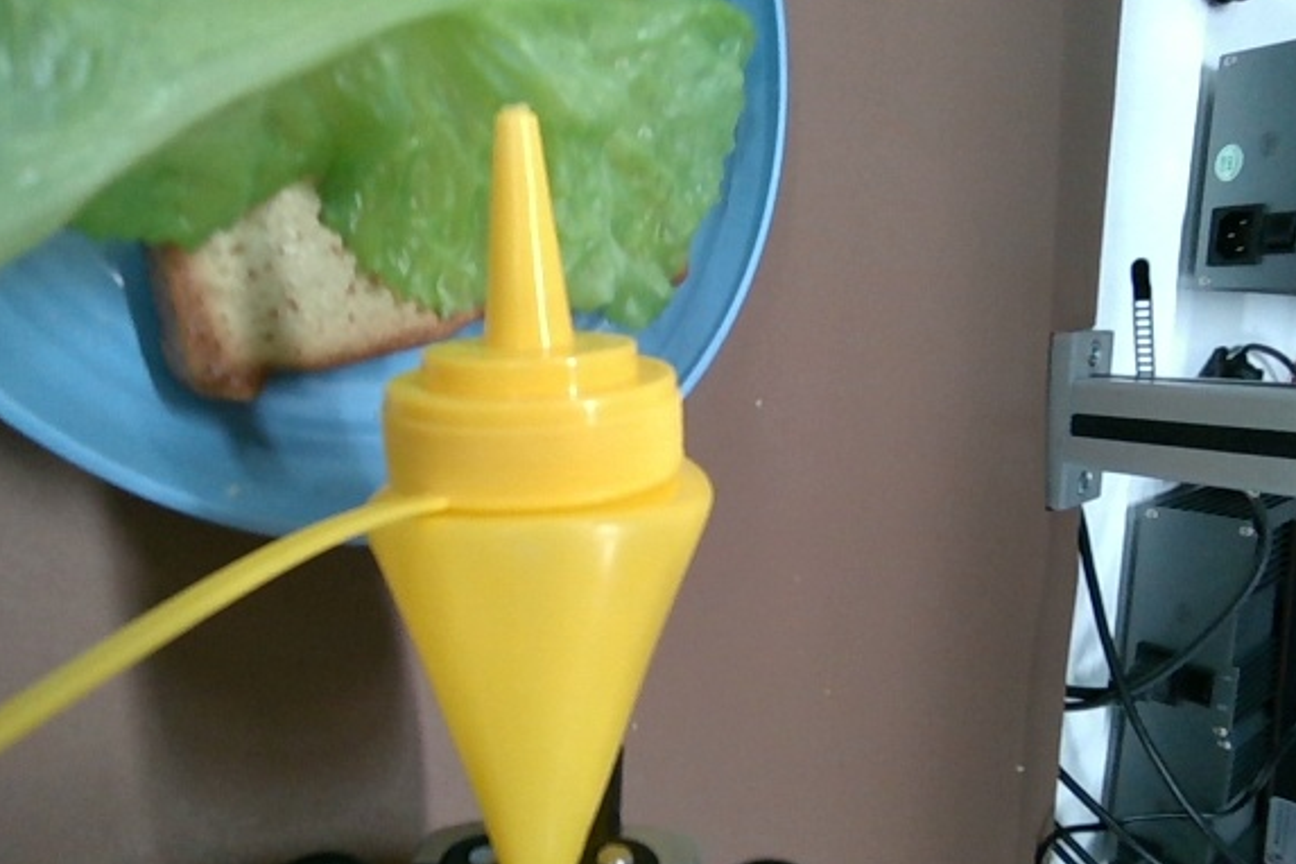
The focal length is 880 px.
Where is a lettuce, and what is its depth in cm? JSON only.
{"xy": [123, 82], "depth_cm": 10.2}
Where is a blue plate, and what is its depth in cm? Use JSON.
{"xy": [48, 338], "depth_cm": 14.4}
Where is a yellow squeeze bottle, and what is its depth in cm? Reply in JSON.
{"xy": [534, 586], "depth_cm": 9.6}
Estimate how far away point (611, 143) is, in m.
0.177
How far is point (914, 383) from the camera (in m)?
0.326
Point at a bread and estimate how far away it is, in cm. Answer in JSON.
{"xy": [274, 297], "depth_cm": 15.7}
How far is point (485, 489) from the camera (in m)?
0.097
